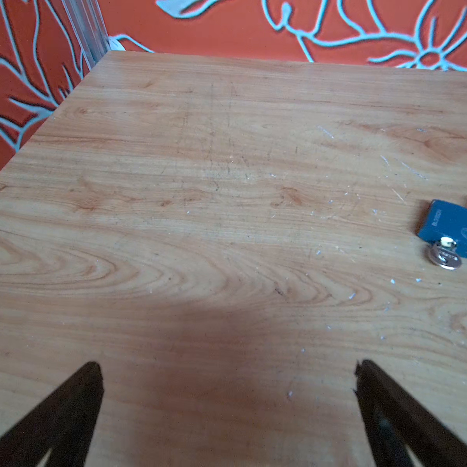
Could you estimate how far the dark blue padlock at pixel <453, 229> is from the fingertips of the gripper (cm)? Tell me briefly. Approximately 20.2 cm.
